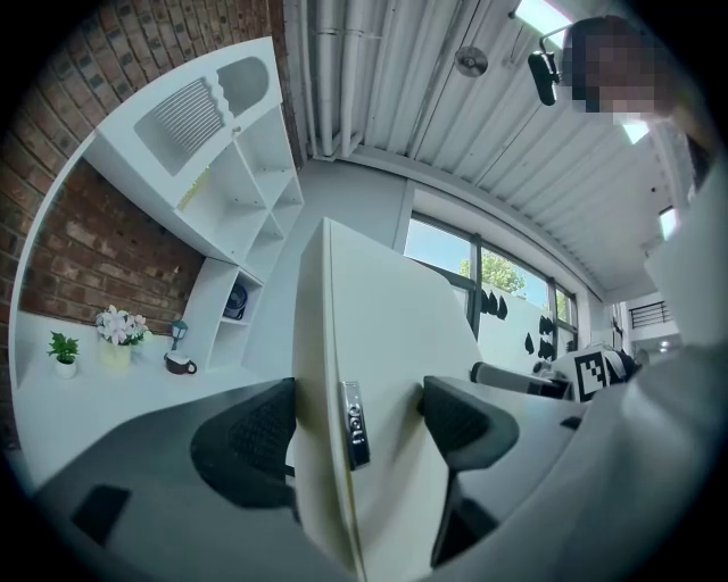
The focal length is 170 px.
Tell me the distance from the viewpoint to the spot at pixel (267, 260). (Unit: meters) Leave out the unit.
0.97
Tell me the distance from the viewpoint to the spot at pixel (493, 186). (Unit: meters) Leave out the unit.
1.42
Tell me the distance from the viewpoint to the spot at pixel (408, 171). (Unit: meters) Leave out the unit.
1.42
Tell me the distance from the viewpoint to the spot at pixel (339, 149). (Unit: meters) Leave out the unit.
1.31
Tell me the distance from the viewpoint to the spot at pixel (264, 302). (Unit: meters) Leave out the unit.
1.09
